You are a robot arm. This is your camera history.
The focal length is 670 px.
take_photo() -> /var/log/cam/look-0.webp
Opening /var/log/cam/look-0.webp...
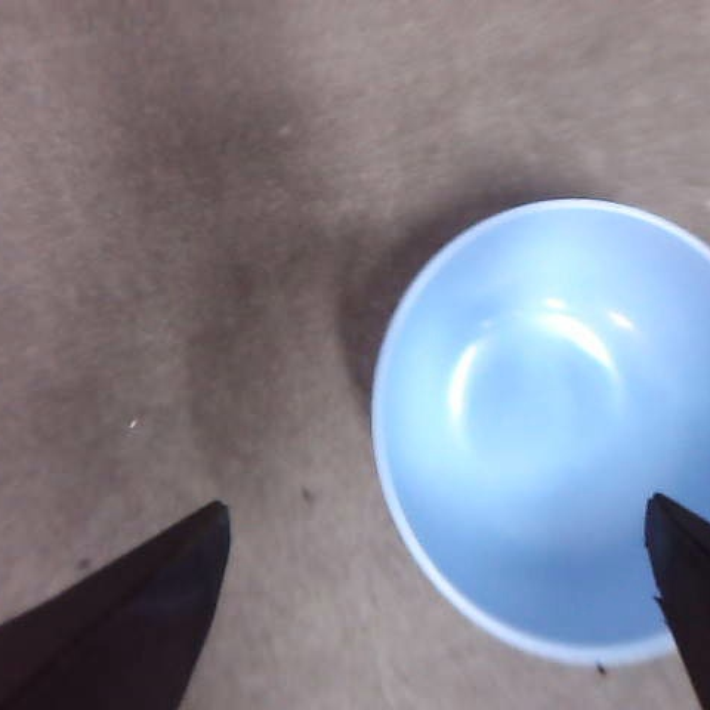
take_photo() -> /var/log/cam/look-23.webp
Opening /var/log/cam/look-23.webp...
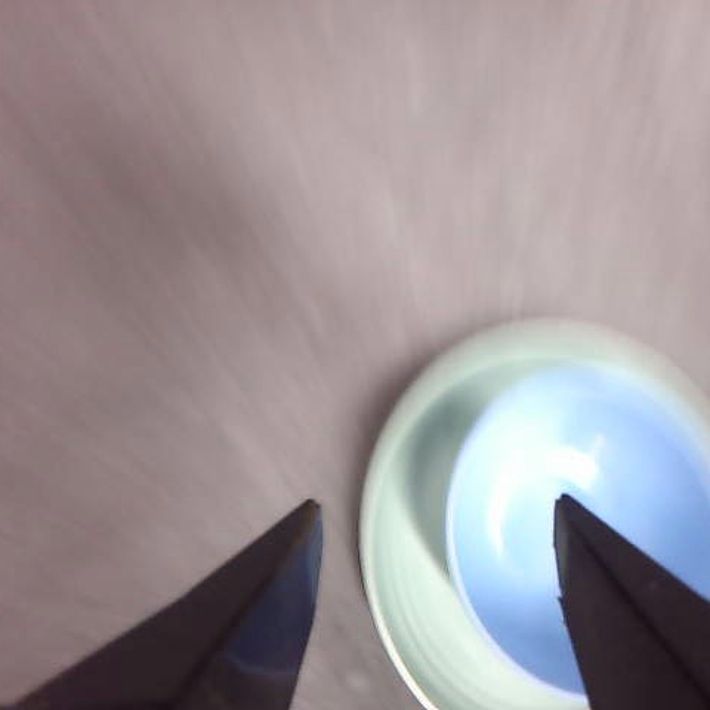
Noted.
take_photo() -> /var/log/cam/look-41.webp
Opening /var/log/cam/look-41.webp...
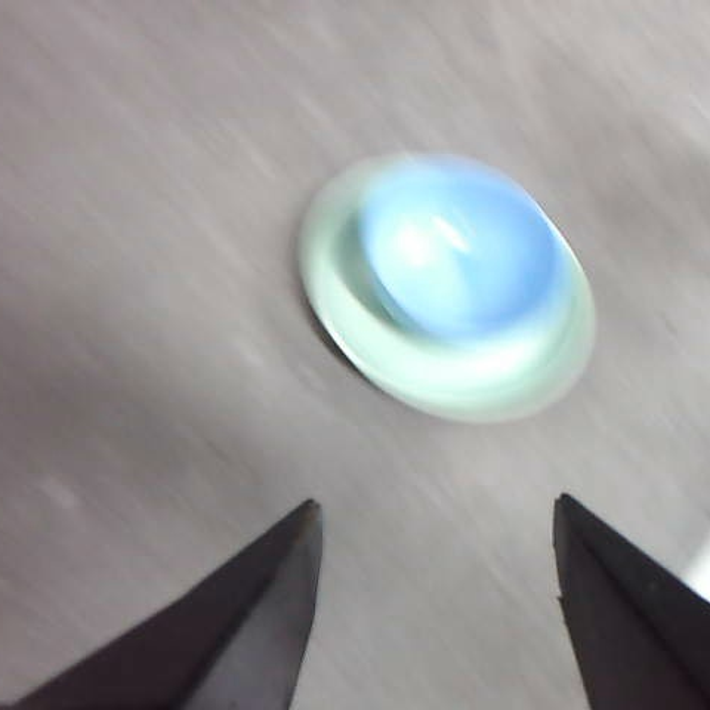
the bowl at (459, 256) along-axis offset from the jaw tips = 382 millimeters
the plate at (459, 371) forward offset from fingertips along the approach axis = 316 millimeters
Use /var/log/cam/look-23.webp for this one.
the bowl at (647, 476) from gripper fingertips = 261 millimeters
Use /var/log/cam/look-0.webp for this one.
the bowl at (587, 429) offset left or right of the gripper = right 54 millimeters
